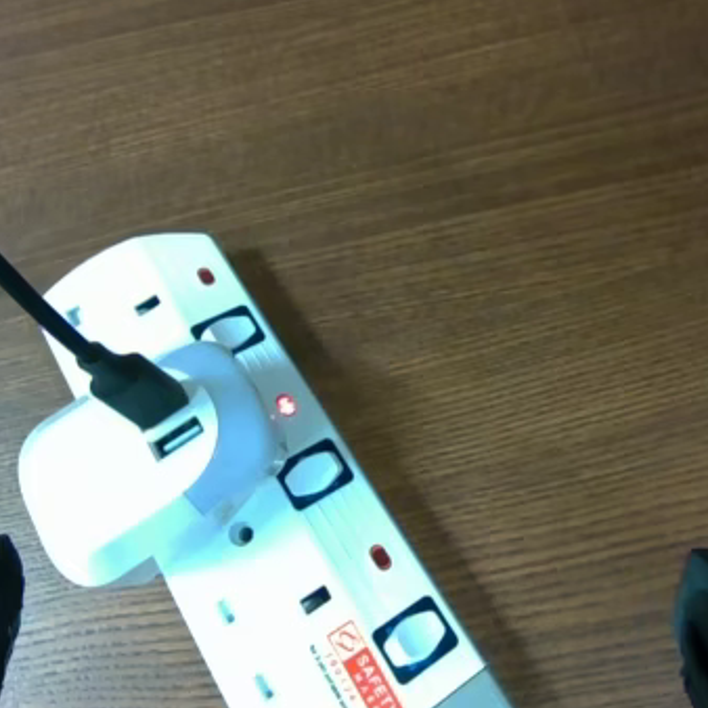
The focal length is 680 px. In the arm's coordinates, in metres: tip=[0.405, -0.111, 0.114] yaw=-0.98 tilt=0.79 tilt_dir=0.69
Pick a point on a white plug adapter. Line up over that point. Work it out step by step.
White plug adapter: pixel (130, 491)
Where the gripper would land: (383, 581)
Error right in the image: about -0.063 m
Error up in the image: about 0.021 m
Image right, in the arm's axes = (cos(yaw), sin(yaw)) = (cos(-0.98), sin(-0.98)) = (0.557, -0.830)
Image up, in the arm's axes = (-sin(yaw), cos(yaw)) = (0.830, 0.557)
Move = error right * image right + error up * image up = -0.063 * (0.557, -0.830) + 0.021 * (0.830, 0.557) = (-0.018, 0.064) m
Goal = tip + move = (0.405, -0.111) + (-0.018, 0.064) = (0.387, -0.047) m
Length of the move = sqrt((-0.018)^2 + 0.064^2) = 0.066 m
Already lined up (within 0.02 m)? 0.066 >= 0.02, so no
